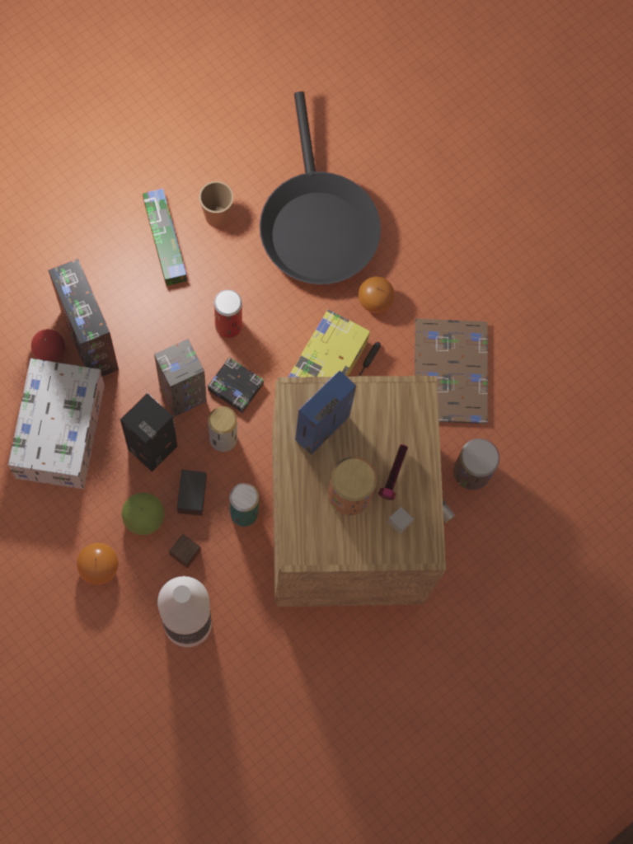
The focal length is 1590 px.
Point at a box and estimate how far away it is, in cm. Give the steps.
Pixel: (191, 492)
Edges: (189, 513), (194, 471)
Size in the image = √((194 - 189)² + (513 - 471)²) = 42 px
True size ≈ 8.1 cm
Distance from the camera = focal length × true size / size in the image = 1590 × 8.1 / 42 = 306.6 cm
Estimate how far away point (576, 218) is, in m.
3.204
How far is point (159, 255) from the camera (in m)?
3.101
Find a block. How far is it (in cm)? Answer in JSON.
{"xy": [400, 520], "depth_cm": 263.0}
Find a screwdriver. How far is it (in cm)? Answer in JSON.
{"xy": [371, 356], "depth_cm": 308.7}
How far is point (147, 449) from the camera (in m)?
2.859
